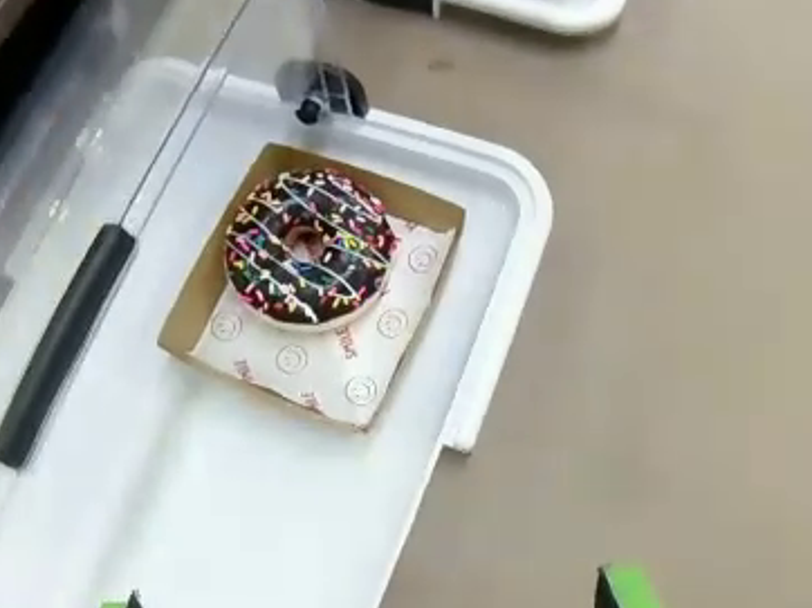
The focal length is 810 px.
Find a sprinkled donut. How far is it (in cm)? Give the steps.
Location: (317, 214)
Edge pixels: (227, 249), (393, 249)
Span in the image = 393 - 227 = 166 px
Physical span ≈ 9.2 cm
Depth = focal length * physical span / span in the image = 810 * 9.2 / 166 = 44.9 cm
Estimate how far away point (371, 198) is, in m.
0.451
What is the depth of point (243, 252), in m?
0.442
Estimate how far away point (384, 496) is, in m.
0.427
